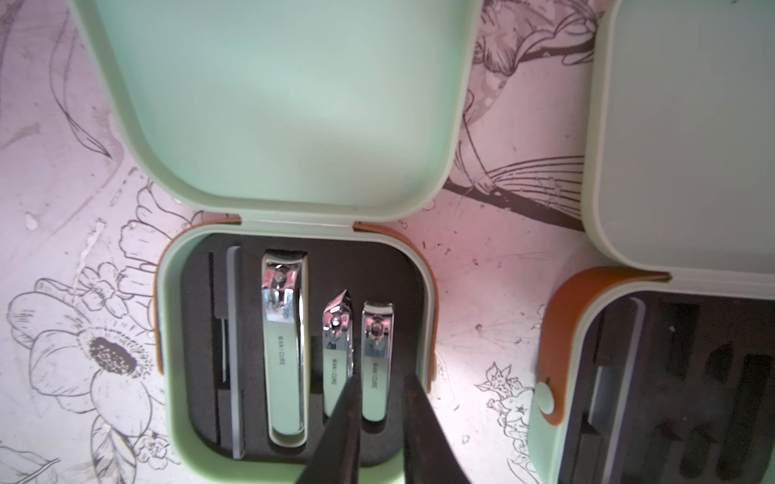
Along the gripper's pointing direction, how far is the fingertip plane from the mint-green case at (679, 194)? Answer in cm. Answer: around 4.9 cm
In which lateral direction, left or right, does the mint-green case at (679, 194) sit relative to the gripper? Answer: right
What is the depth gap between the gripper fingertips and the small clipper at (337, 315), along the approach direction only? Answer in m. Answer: around 0.023 m
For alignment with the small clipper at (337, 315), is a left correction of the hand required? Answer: yep
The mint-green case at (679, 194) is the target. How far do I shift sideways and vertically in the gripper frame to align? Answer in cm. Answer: right: 12.6 cm, up: 5.1 cm
